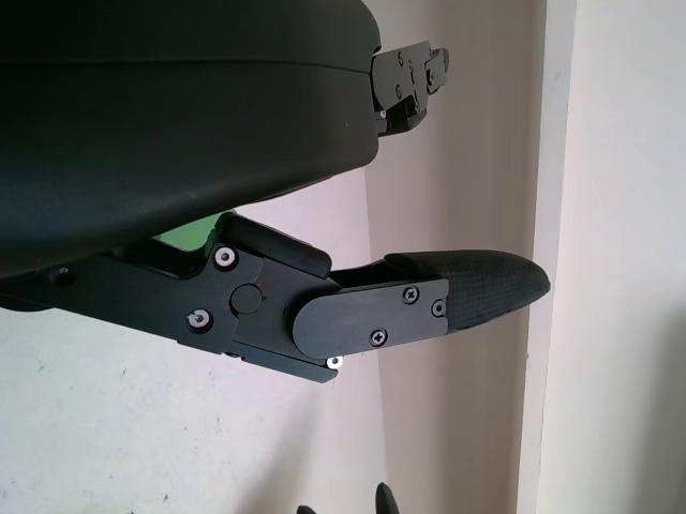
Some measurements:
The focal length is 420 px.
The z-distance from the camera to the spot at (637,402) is 50.2 centimetres.
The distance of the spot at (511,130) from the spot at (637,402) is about 36.1 centimetres.
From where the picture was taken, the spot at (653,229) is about 43.1 centimetres away.
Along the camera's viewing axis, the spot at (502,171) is 47.3 centimetres out.
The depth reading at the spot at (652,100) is 39.7 centimetres.
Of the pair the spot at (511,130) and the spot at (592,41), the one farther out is the spot at (511,130).
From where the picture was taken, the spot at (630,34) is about 38.5 centimetres away.
